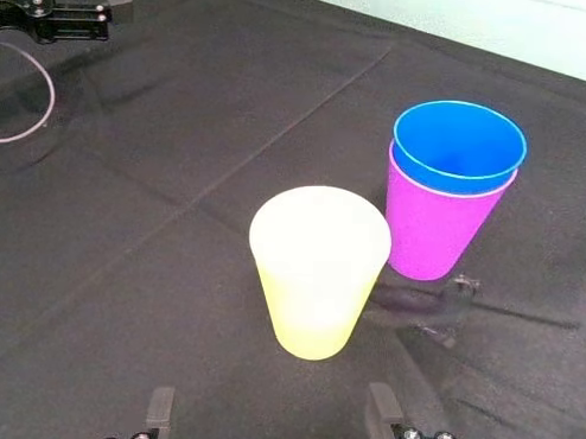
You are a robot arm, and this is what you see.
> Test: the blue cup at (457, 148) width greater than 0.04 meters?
Yes.
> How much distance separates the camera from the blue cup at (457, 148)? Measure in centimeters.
Roughly 27.0 centimeters.
